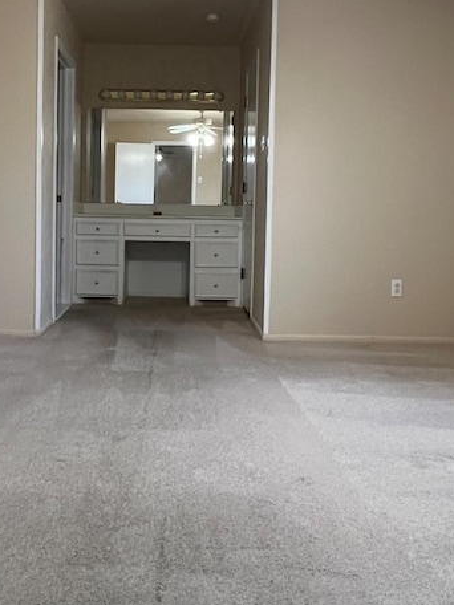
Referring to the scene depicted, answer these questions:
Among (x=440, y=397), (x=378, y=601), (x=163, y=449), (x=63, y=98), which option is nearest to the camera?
(x=378, y=601)

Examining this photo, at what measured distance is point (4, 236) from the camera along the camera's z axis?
3831 mm

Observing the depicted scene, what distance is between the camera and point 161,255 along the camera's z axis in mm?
5752

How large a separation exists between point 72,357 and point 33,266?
2.73ft

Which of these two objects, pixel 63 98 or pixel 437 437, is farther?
pixel 63 98

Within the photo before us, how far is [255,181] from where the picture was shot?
4.50m

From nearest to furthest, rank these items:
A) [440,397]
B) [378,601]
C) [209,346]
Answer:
[378,601] → [440,397] → [209,346]

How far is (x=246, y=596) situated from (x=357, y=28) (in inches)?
136

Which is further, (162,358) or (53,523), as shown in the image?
(162,358)

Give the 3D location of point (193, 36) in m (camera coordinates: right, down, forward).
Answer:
(-0.30, -2.36, 5.29)

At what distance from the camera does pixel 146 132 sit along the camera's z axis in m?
5.83

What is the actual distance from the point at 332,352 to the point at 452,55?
2016mm

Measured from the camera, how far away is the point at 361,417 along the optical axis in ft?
8.53

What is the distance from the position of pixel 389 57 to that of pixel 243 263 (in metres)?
2.04

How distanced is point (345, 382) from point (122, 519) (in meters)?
1.66

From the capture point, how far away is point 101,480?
1891 mm

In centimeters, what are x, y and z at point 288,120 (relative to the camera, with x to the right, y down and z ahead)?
(39, -115, 387)

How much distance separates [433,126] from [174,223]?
7.34 ft

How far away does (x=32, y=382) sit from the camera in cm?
287

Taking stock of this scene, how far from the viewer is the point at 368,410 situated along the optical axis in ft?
8.83

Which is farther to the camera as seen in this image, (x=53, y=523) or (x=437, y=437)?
(x=437, y=437)

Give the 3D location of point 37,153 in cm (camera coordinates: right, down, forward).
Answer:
(-120, -94, 378)

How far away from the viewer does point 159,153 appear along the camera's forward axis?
5806 mm
